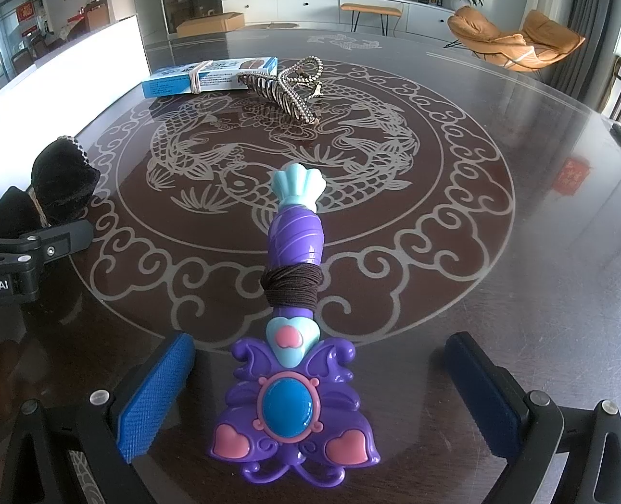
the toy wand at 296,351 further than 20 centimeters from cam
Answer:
no
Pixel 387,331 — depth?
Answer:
12 centimeters
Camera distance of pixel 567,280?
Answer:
13 centimeters
